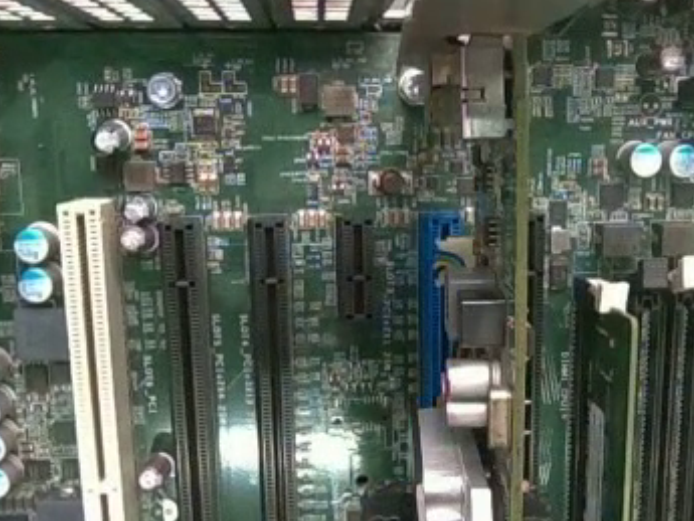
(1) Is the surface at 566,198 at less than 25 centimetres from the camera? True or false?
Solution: true
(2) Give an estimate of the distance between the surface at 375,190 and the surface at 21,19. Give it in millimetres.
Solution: 84 millimetres
